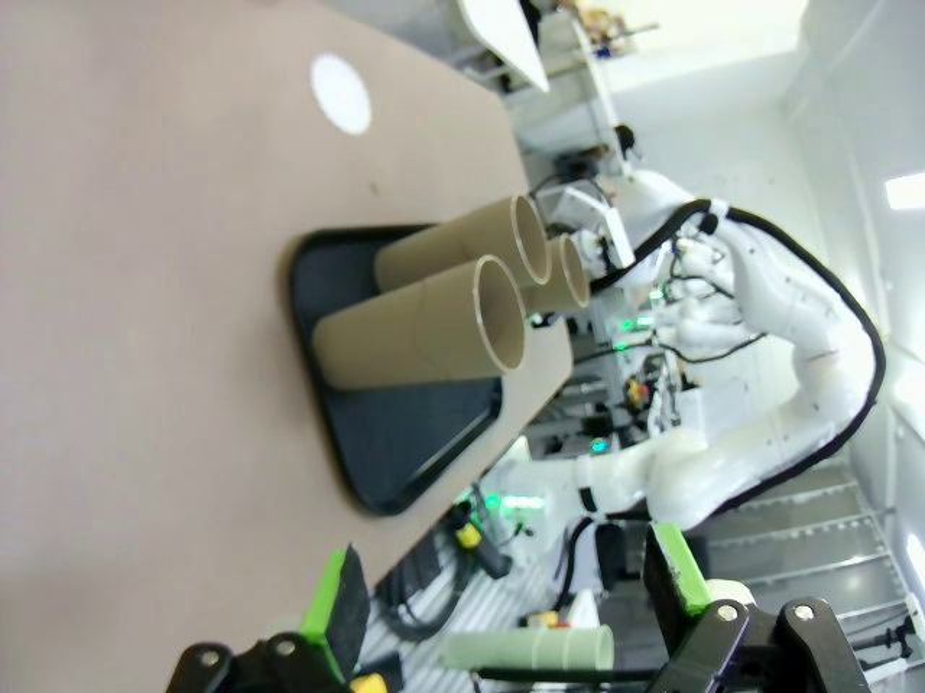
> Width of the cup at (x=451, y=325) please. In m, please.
0.072 m
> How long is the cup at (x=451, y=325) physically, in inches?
6.7 in
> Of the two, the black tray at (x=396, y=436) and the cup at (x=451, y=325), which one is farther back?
the black tray
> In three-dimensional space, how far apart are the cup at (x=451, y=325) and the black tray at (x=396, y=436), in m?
0.193 m
